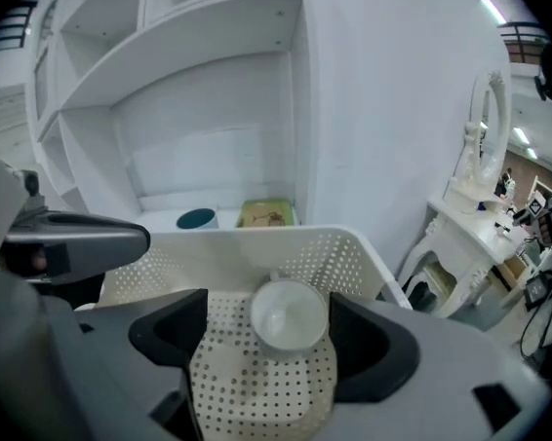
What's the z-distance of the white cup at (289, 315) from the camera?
The estimated depth of the white cup at (289, 315) from the camera is 135 mm.

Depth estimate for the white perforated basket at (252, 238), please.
The estimated depth of the white perforated basket at (252, 238) from the camera is 186 mm.

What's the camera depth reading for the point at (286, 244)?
The image puts the point at (286, 244) at a depth of 192 mm.

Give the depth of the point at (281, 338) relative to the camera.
The camera sees the point at (281, 338) at a depth of 117 mm.

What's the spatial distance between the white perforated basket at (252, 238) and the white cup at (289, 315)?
Going straight from the white perforated basket at (252, 238) to the white cup at (289, 315) covers 101 mm.

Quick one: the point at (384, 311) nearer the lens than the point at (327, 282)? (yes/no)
Yes.

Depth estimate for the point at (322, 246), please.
Relative to the camera, the point at (322, 246) sits at a depth of 193 mm.

